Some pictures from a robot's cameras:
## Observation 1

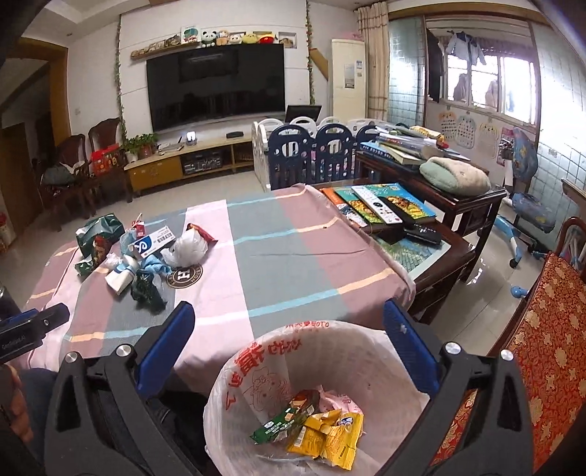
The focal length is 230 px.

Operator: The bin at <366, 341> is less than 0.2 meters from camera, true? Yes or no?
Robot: No.
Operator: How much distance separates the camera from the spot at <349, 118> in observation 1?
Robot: 2.51 meters.
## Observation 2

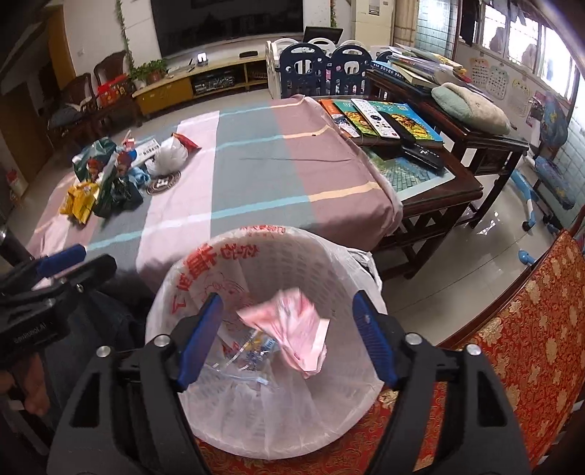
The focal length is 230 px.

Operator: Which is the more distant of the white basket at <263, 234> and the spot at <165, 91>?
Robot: The spot at <165, 91>.
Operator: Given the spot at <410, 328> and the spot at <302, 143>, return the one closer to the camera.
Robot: The spot at <302, 143>.
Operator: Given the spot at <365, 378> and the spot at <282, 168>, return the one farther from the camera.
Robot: The spot at <282, 168>.
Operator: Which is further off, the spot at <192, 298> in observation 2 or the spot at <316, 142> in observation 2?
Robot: The spot at <316, 142> in observation 2.
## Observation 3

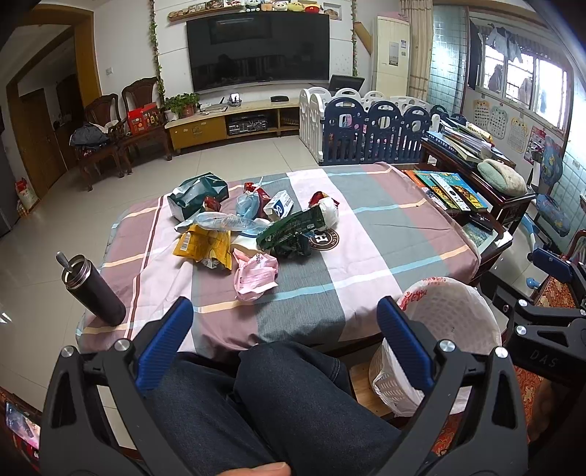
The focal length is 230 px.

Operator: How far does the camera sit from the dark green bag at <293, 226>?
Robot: 0.44 meters.
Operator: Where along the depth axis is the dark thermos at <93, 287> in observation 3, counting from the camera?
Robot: 0.29 meters.
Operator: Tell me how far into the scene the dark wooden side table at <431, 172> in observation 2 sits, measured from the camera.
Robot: 0.40 meters.
